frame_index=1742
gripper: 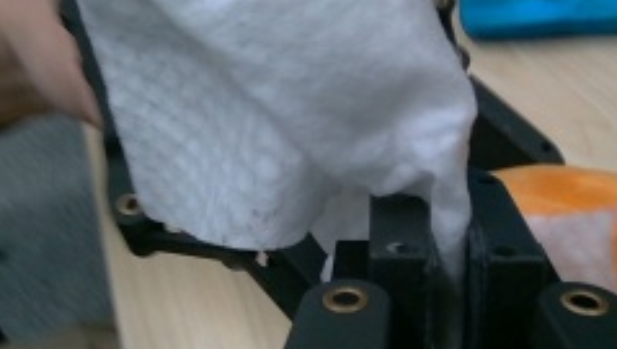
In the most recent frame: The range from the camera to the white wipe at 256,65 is 7.8 cm.
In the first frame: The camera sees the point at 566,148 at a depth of 27.1 cm.
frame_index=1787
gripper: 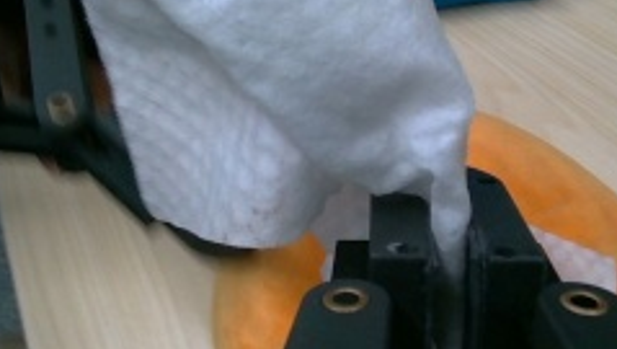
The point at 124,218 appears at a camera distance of 28.7 cm.
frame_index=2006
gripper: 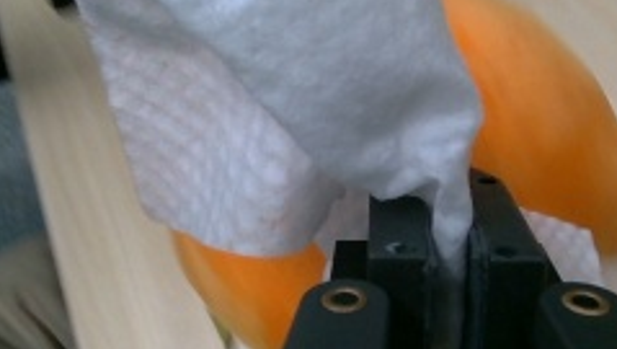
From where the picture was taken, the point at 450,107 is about 8.6 cm away.
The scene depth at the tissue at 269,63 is 7.8 cm.
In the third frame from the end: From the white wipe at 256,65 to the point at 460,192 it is 3.6 cm.
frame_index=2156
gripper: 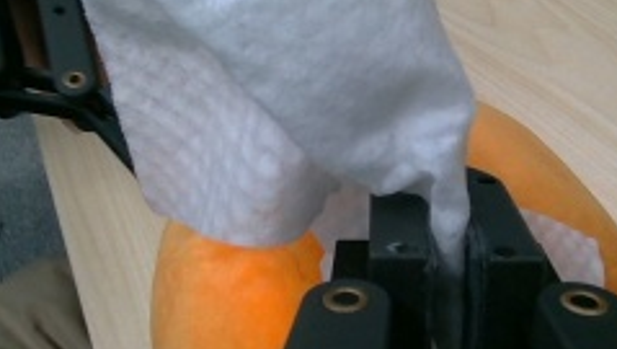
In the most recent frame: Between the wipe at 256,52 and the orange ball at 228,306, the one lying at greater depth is the orange ball.
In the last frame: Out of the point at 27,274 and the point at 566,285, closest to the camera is the point at 566,285.
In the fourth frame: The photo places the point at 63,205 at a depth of 29.5 cm.
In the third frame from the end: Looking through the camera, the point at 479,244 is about 7.6 cm away.
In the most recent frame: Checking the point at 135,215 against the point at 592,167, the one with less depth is the point at 592,167.
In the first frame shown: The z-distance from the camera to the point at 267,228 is 9.9 cm.
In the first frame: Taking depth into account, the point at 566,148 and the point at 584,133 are 1.5 cm apart.
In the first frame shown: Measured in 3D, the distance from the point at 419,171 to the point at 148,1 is 4.6 cm.
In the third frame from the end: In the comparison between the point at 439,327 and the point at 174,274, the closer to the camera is the point at 439,327.
